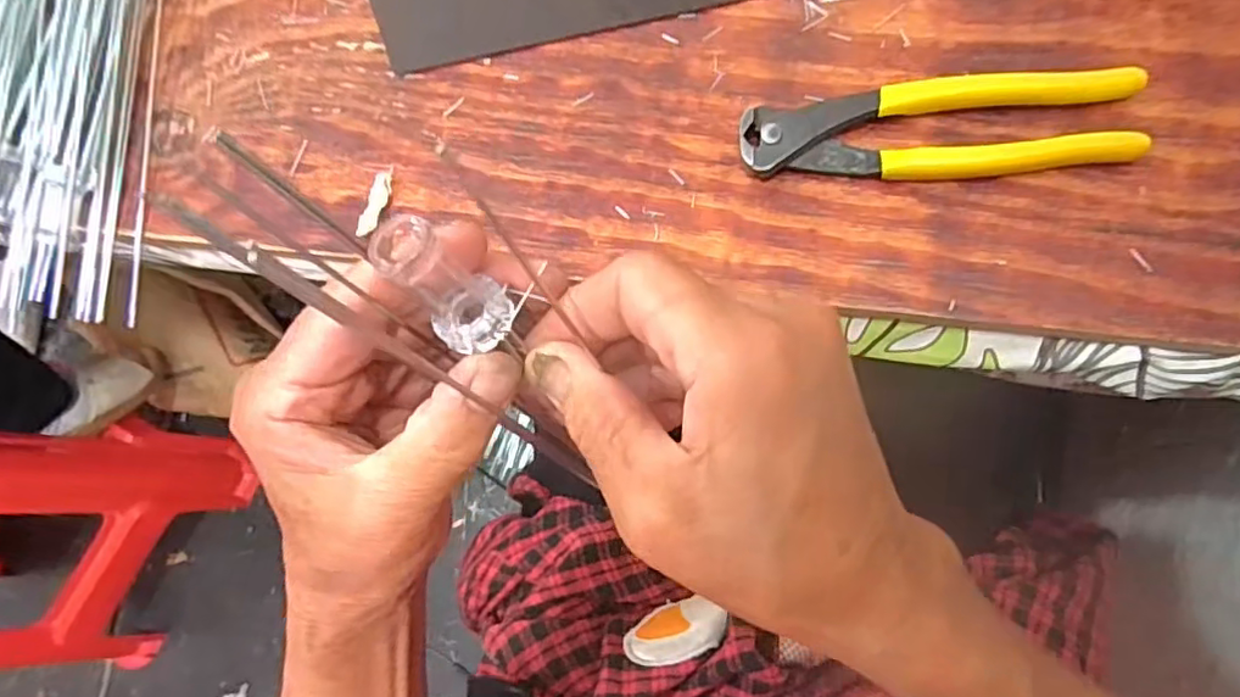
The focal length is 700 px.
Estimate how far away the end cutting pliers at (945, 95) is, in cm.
30.6
